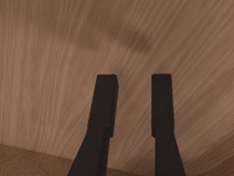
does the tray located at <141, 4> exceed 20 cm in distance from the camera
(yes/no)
no
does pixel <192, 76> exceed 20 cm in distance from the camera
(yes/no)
no
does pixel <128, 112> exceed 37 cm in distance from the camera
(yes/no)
no
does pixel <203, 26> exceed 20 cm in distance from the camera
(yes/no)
no
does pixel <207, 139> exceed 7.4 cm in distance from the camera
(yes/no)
yes
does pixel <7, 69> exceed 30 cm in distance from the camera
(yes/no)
no
